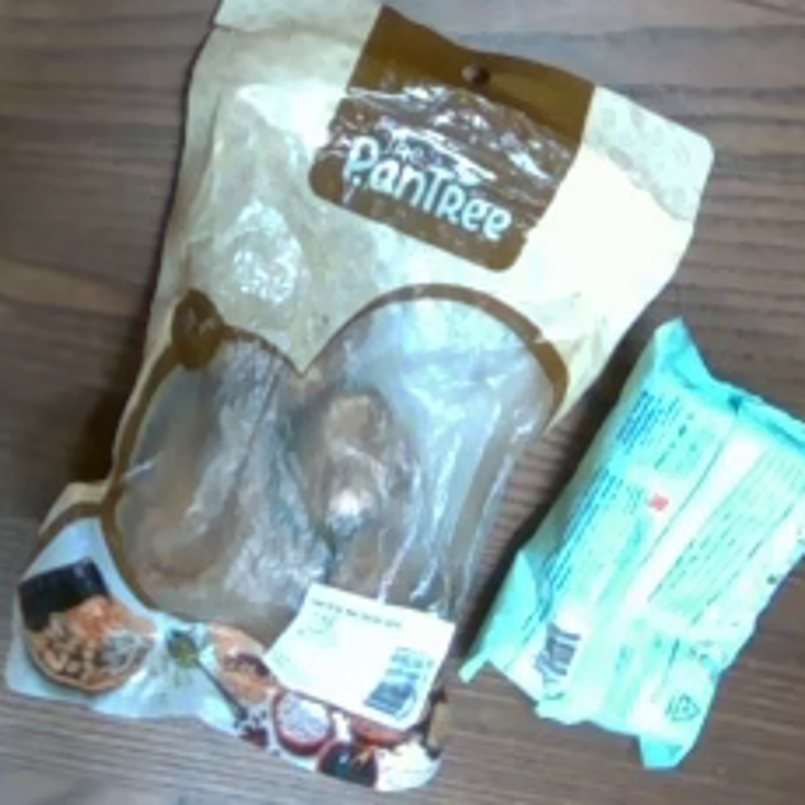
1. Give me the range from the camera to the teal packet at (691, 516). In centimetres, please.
About 33.9 centimetres
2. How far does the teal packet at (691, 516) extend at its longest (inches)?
About 4.6 inches
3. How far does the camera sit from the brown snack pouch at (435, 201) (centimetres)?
About 33.7 centimetres
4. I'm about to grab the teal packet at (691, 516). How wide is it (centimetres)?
About 7.0 centimetres
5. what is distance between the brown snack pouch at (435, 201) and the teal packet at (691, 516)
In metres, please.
About 0.121 metres
